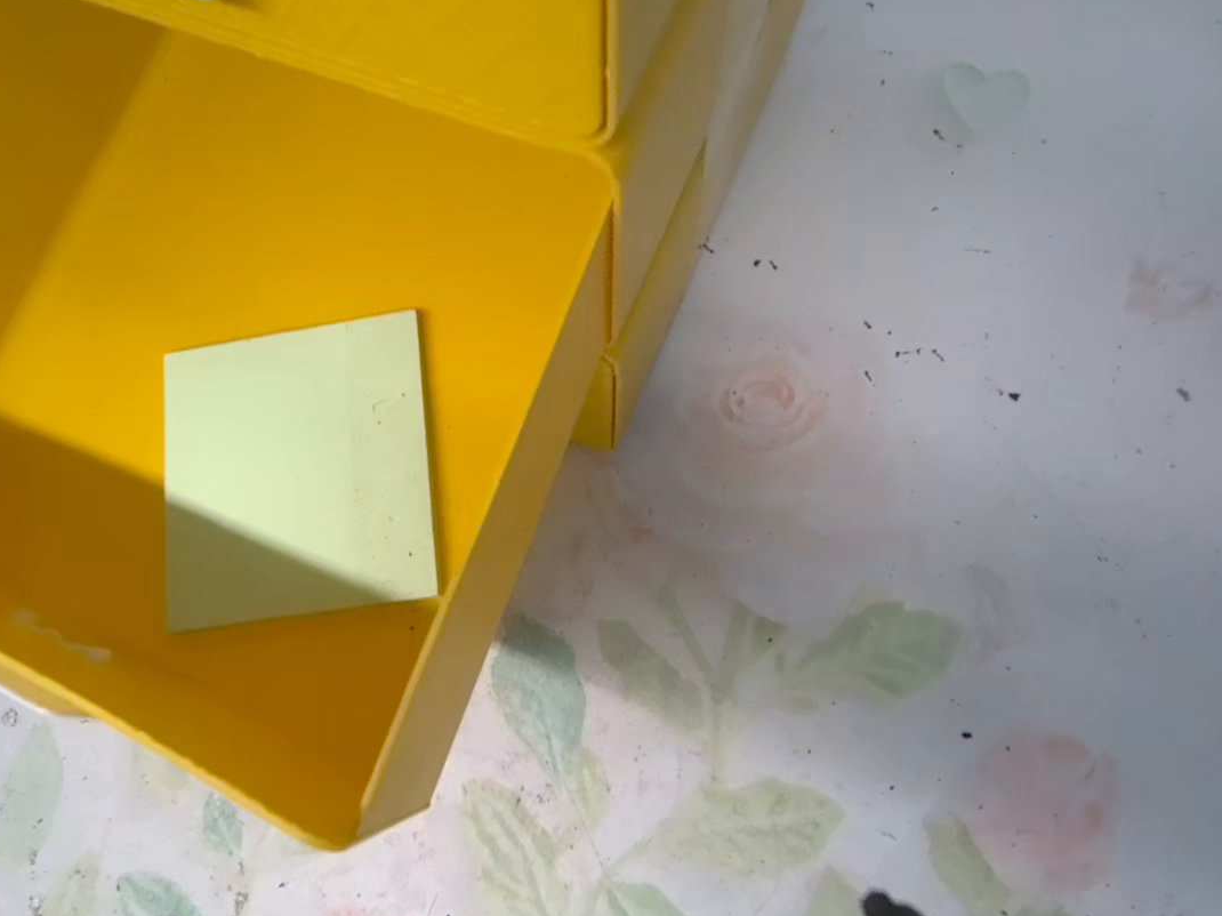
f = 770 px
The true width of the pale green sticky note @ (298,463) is 76mm.
